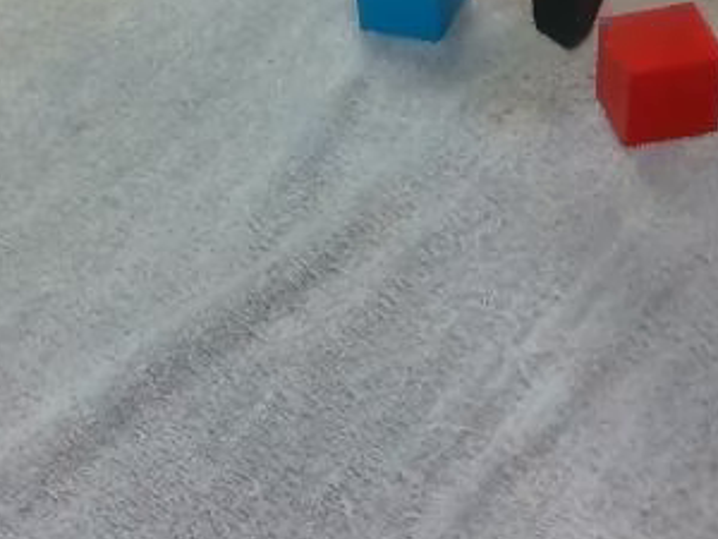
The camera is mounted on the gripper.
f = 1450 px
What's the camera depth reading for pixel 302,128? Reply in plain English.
The camera sees pixel 302,128 at a depth of 58.7 centimeters.
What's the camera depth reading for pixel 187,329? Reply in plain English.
The camera sees pixel 187,329 at a depth of 51.9 centimeters.
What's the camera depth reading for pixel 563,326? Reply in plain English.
The camera sees pixel 563,326 at a depth of 51.0 centimeters.
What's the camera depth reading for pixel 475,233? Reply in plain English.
The camera sees pixel 475,233 at a depth of 54.3 centimeters.
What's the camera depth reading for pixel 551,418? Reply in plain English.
The camera sees pixel 551,418 at a depth of 48.5 centimeters.
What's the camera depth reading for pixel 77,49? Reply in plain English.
The camera sees pixel 77,49 at a depth of 63.2 centimeters.
